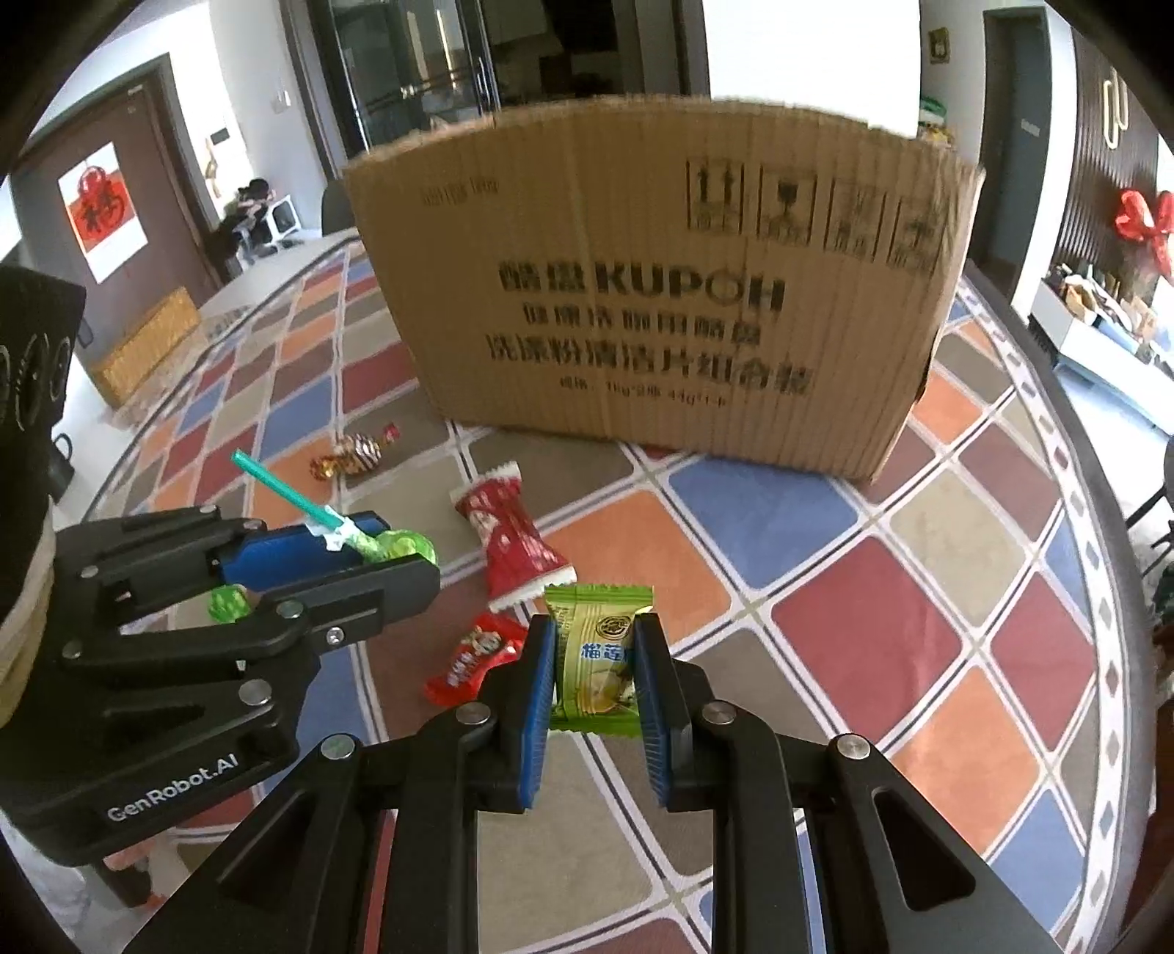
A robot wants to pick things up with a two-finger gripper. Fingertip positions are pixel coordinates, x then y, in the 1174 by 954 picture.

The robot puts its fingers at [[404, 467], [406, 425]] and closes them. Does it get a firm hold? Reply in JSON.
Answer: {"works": false, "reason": "blocked"}

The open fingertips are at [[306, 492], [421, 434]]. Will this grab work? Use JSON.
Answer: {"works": false, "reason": "blocked"}

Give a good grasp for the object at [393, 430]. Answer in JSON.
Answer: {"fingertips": [[360, 495], [373, 429]]}

